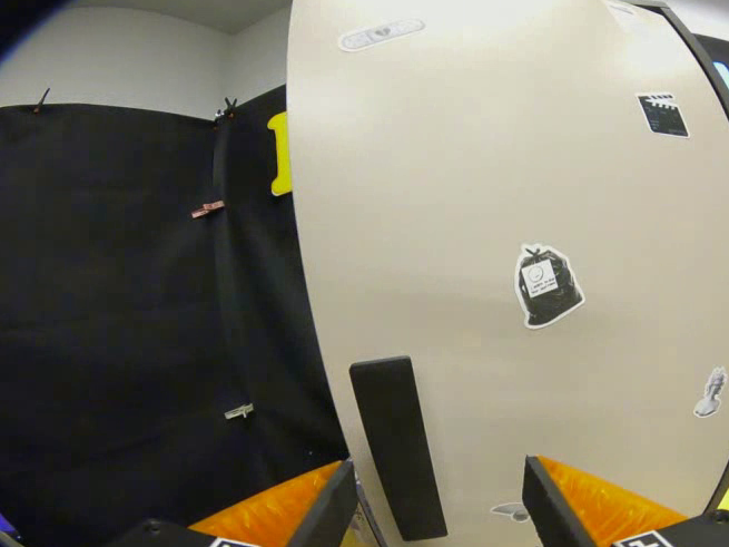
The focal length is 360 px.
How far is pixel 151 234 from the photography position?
84.4 cm

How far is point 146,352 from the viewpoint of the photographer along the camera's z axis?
75.6cm

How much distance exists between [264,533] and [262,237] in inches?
36.79

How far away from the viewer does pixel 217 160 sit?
40.99 inches

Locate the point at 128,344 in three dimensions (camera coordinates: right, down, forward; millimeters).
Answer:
(-573, 164, 722)

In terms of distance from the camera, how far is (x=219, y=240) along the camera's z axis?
3.291 ft

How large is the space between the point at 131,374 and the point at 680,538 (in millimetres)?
939

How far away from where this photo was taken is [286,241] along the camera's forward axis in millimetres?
924

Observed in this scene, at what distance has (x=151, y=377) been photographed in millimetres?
747

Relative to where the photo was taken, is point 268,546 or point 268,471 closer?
point 268,546

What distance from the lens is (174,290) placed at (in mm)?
870

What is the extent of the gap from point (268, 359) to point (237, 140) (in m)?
0.742

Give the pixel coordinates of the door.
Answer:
[528, 269]

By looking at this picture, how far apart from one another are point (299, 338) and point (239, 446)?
1.322 feet

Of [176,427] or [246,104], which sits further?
[246,104]

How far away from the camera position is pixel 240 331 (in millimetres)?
969

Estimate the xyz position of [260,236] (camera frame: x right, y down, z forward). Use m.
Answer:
(-0.283, -0.118, 0.962)

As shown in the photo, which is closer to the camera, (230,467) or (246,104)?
(230,467)
